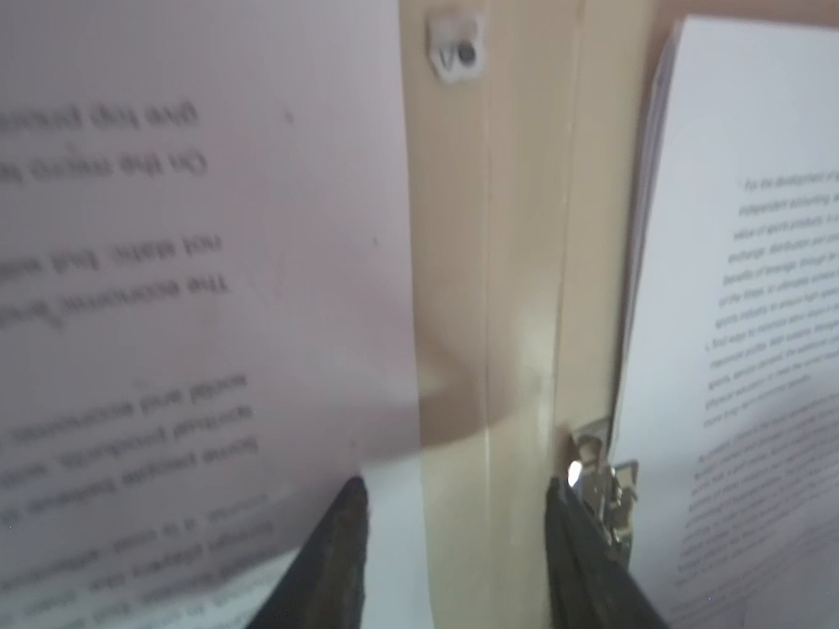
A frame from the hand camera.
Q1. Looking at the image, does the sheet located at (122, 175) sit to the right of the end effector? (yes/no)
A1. No.

